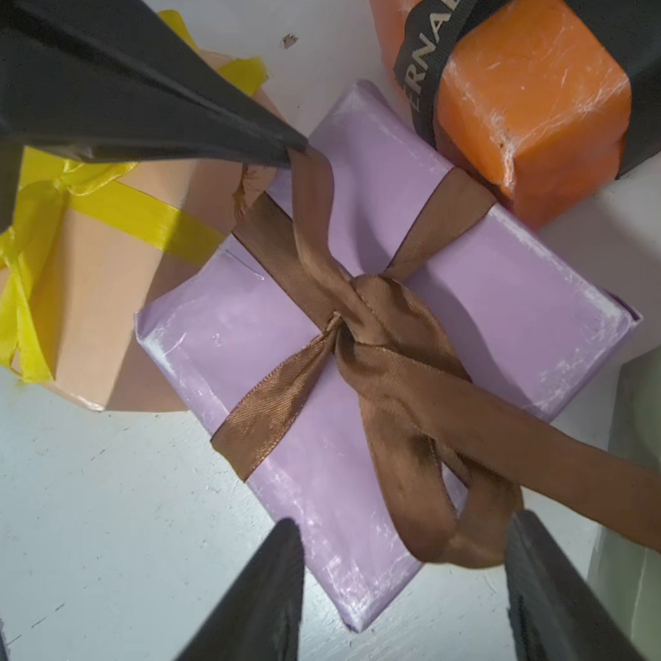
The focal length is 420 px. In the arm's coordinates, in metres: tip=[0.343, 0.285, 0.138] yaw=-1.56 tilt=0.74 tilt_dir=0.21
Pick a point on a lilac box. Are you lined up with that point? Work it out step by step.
Lilac box: pixel (534, 326)
Where the gripper would land if it went straight down: (393, 500)
Error right in the image ≈ 0.049 m
Error up in the image ≈ 0.052 m
Image right, in the arm's axes = (cos(yaw), sin(yaw)) = (cos(-1.56), sin(-1.56)) = (0.011, -1.000)
Image up, in the arm's axes = (-sin(yaw), cos(yaw)) = (1.000, 0.011)
Move = error right × image right + error up × image up = 0.049 × (0.011, -1.000) + 0.052 × (1.000, 0.011) = (0.053, -0.048) m
New position = tip + move = (0.343, 0.285) + (0.053, -0.048) = (0.396, 0.237) m
Length of the move = √(0.053² + (-0.048)²) = 0.072 m
Lined up (within 0.02 m)? 0.072 ≥ 0.02, so no
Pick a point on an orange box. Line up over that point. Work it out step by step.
Orange box: pixel (534, 89)
Where the gripper would land if it went straight down: (393, 500)
Error right in the image ≈ 0.054 m
Error up in the image ≈ 0.135 m
Image right, in the arm's axes = (cos(yaw), sin(yaw)) = (cos(-1.56), sin(-1.56)) = (0.011, -1.000)
Image up, in the arm's axes = (-sin(yaw), cos(yaw)) = (1.000, 0.011)
Move = error right × image right + error up × image up = 0.054 × (0.011, -1.000) + 0.135 × (1.000, 0.011) = (0.136, -0.053) m
New position = tip + move = (0.343, 0.285) + (0.136, -0.053) = (0.479, 0.232) m
Length of the move = √(0.136² + (-0.053)²) = 0.146 m
Lined up before the move (within 0.02 m)? 0.146 ≥ 0.02, so no
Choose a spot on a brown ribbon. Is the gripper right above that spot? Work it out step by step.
Brown ribbon: pixel (437, 421)
Where the gripper would land if it went straight down: (393, 500)
Error right in the image ≈ 0.014 m
Error up in the image ≈ 0.023 m
Image right, in the arm's axes = (cos(yaw), sin(yaw)) = (cos(-1.56), sin(-1.56)) = (0.011, -1.000)
Image up, in the arm's axes = (-sin(yaw), cos(yaw)) = (1.000, 0.011)
Move = error right × image right + error up × image up = 0.014 × (0.011, -1.000) + 0.023 × (1.000, 0.011) = (0.023, -0.014) m
New position = tip + move = (0.343, 0.285) + (0.023, -0.014) = (0.366, 0.271) m
Length of the move = √(0.023² + (-0.014)²) = 0.027 m
Lined up (within 0.02 m)? 0.027 ≥ 0.02, so no
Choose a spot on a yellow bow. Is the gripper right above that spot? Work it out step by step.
Yellow bow: pixel (61, 184)
Where the gripper would land if it went straight down: (393, 500)
Error right in the image ≈ -0.166 m
Error up in the image ≈ 0.126 m
Image right, in the arm's axes = (cos(yaw), sin(yaw)) = (cos(-1.56), sin(-1.56)) = (0.011, -1.000)
Image up, in the arm's axes = (-sin(yaw), cos(yaw)) = (1.000, 0.011)
Move = error right × image right + error up × image up = -0.166 × (0.011, -1.000) + 0.126 × (1.000, 0.011) = (0.124, 0.167) m
New position = tip + move = (0.343, 0.285) + (0.124, 0.167) = (0.467, 0.452) m
Length of the move = √(0.124² + 0.167²) = 0.208 m
Lined up (within 0.02 m)? 0.208 ≥ 0.02, so no
